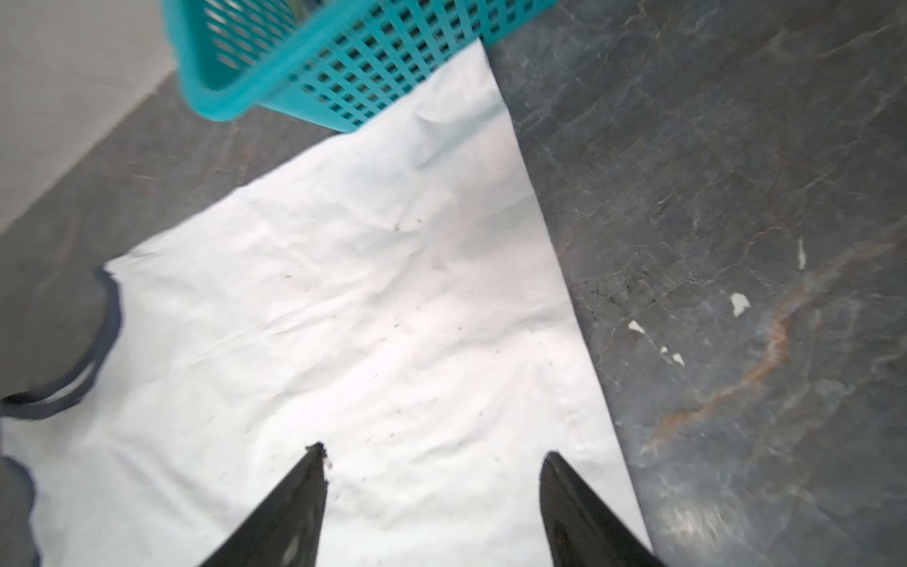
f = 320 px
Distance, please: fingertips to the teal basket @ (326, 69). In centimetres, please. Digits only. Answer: 18.3
